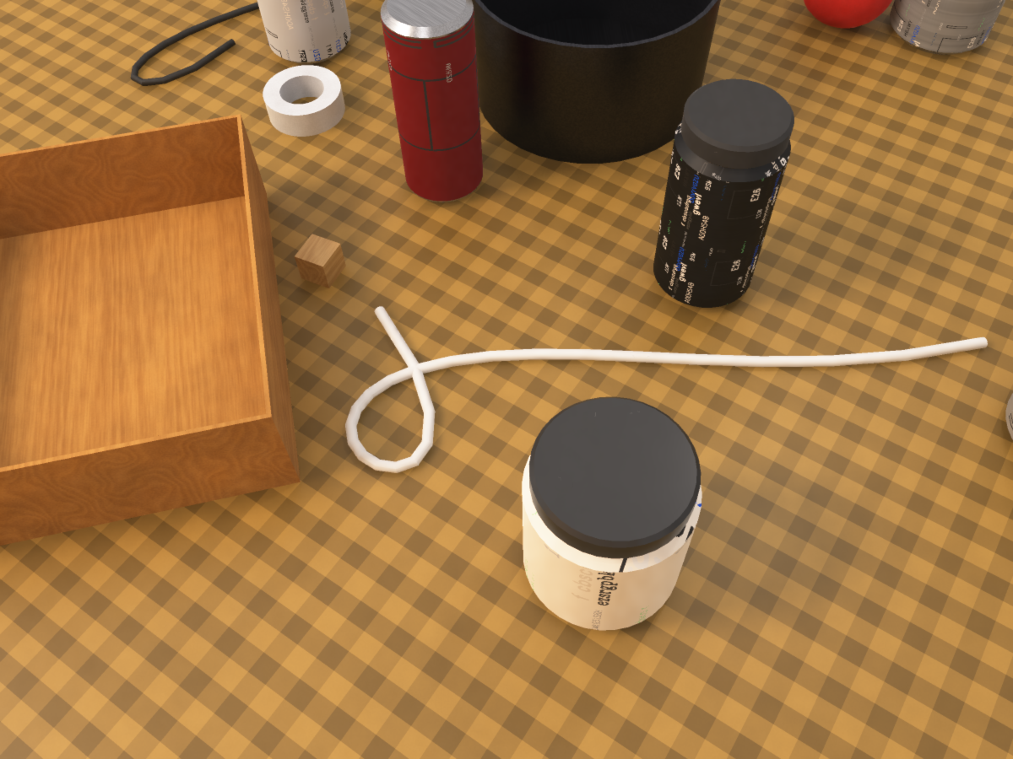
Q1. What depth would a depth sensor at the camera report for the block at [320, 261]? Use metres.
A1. Maybe 0.559 m.

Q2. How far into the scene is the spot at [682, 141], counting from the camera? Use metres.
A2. Depth: 0.480 m.

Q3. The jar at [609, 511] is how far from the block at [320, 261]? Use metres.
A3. It comes to 0.273 m.

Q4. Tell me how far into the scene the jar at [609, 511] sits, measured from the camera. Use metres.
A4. Close to 0.375 m.

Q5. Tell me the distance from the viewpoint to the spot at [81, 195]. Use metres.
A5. 0.586 m, roughly.

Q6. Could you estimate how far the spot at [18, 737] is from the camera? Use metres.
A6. The camera is 0.425 m from the spot at [18, 737].

